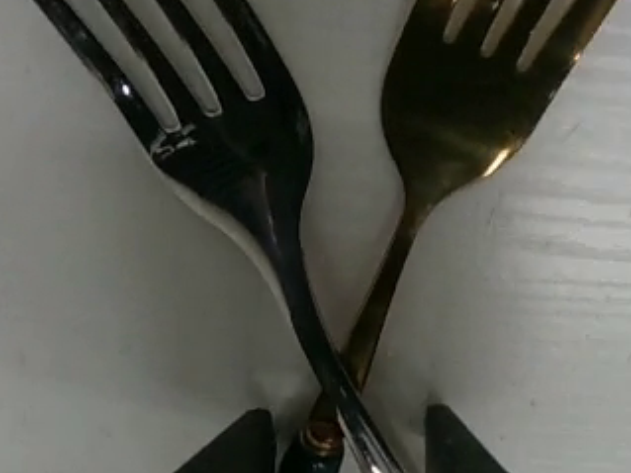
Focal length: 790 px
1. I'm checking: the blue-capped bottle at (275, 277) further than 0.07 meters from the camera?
not in frame
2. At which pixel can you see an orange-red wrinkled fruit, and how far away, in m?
orange-red wrinkled fruit not found
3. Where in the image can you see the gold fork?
(461, 141)
